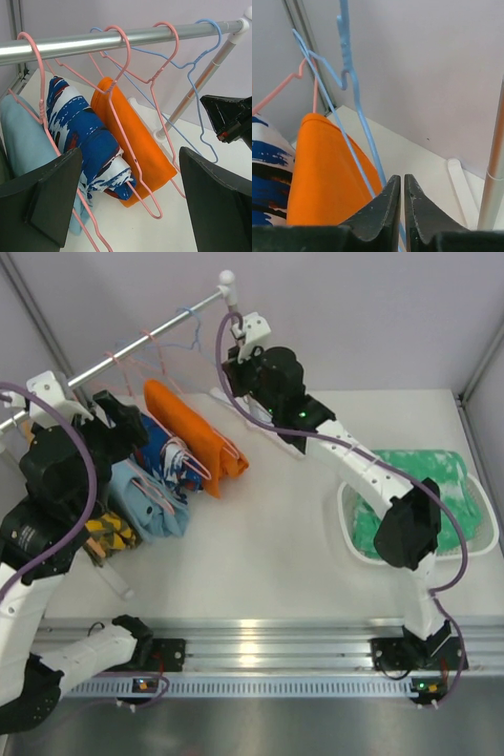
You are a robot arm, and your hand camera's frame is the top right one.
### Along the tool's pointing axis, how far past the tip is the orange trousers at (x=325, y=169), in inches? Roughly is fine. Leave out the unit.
3

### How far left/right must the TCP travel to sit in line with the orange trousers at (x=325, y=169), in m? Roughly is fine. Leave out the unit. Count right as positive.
-0.09

